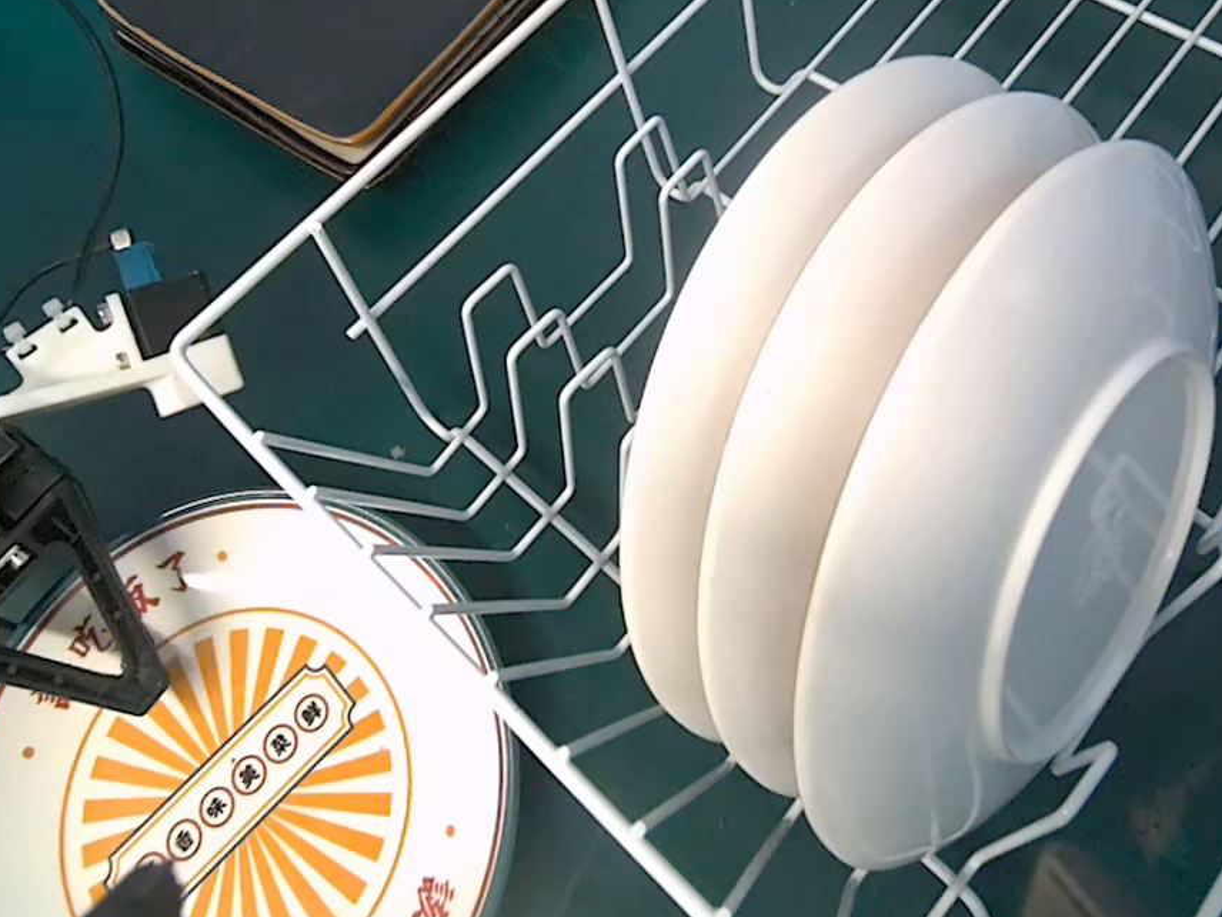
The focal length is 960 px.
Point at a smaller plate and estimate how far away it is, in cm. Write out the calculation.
Pixel: (1028, 467)
Opposite edges: (869, 868), (1163, 152)
Size in pixels = sqrt((1163 - 869)^2 + (868 - 152)^2) = 774 px
Physical size ≈ 18.6 cm
Depth = focal length * physical size / size in pixels = 960 * 18.6 / 774 = 23.1 cm
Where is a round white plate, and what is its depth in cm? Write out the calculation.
Pixel: (942, 187)
Opposite edges: (711, 713), (996, 95)
Size in pixels = sqrt((996 - 711)^2 + (713 - 95)^2) = 681 px
Physical size ≈ 15.7 cm
Depth = focal length * physical size / size in pixels = 960 * 15.7 / 681 = 22.1 cm
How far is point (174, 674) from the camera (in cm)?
37.4
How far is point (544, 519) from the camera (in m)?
0.384
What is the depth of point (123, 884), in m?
0.094
